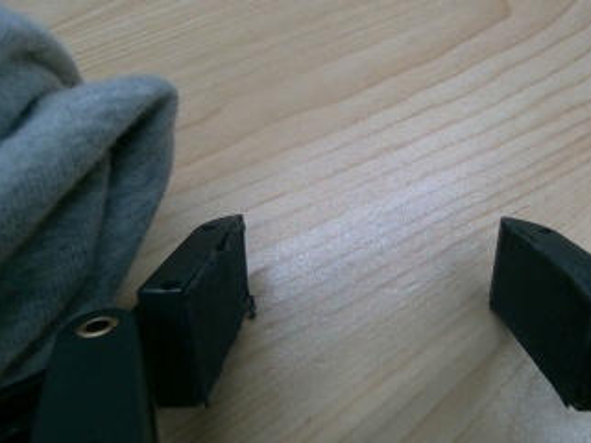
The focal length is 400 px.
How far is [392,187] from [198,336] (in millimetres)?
76

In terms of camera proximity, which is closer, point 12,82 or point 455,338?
point 12,82

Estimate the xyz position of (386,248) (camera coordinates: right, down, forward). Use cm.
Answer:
(2.6, 0.8, 11.1)

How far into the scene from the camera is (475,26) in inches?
6.20

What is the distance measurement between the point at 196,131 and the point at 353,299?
0.255 feet

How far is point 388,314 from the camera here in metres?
0.102

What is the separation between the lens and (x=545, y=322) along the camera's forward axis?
0.070 meters

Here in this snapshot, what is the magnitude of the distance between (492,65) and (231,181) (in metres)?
0.107

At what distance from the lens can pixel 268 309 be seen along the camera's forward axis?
10.5 centimetres

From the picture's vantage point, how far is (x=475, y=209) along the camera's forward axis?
115 millimetres

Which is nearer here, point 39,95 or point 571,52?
point 39,95

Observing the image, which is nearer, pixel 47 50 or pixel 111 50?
pixel 47 50

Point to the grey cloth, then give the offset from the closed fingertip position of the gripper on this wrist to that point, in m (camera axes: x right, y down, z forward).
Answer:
[26, 194], offset (-0.062, -0.012, -0.045)

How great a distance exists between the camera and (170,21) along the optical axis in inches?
6.69

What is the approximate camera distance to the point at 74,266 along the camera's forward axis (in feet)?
0.269

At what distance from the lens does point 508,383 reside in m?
0.091

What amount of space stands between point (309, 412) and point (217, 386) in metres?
0.023

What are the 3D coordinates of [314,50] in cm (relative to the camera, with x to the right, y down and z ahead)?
(0.8, -6.6, 15.5)
